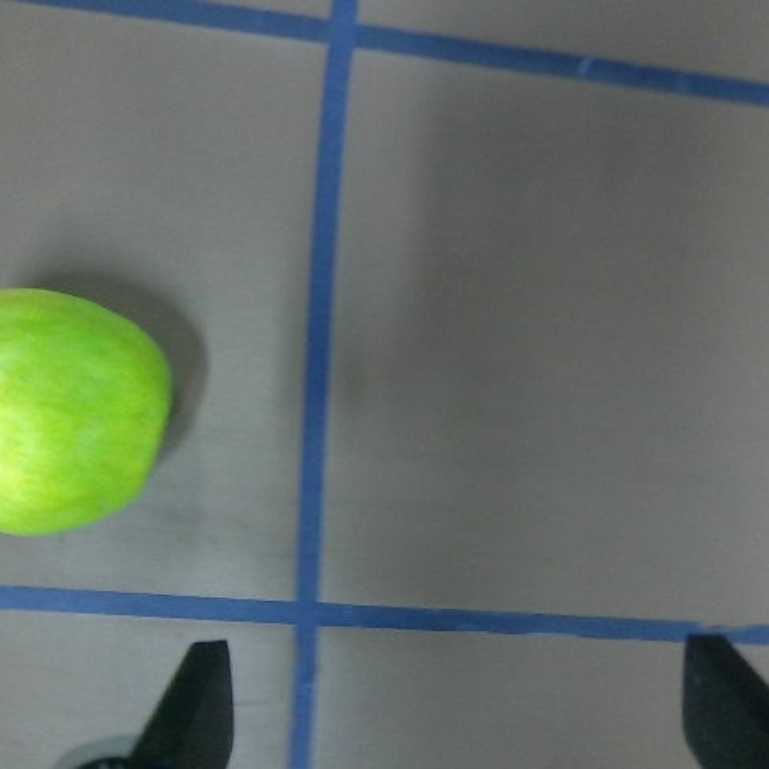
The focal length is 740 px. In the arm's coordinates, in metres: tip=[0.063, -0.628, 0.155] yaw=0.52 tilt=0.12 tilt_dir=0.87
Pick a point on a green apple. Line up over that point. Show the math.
Green apple: pixel (50, 404)
Going straight down, the gripper lands at: (386, 497)
Offset right in the image: about -0.109 m
Offset up in the image: about 0.050 m
Image right, in the arm's axes = (cos(yaw), sin(yaw)) = (cos(0.52), sin(0.52)) = (0.868, 0.497)
Image up, in the arm's axes = (-sin(yaw), cos(yaw)) = (-0.497, 0.868)
Move = offset right * image right + offset up * image up = -0.109 * (0.868, 0.497) + 0.050 * (-0.497, 0.868) = (-0.119, -0.011) m
Target = tip + move = (0.063, -0.628) + (-0.119, -0.011) = (-0.056, -0.639) m
Length of the move = sqrt((-0.119)^2 + (-0.011)^2) = 0.120 m
Already lined up (within 0.02 m)? 0.120 >= 0.02, so no
